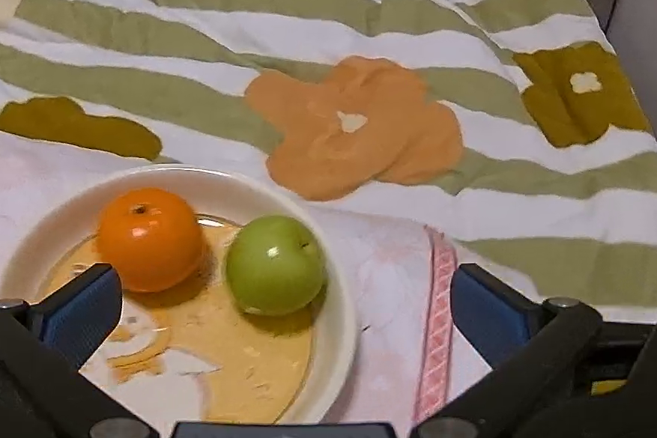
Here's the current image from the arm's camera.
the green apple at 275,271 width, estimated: 52 millimetres
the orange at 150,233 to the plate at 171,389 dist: 84 millimetres
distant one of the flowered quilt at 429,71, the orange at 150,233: the flowered quilt
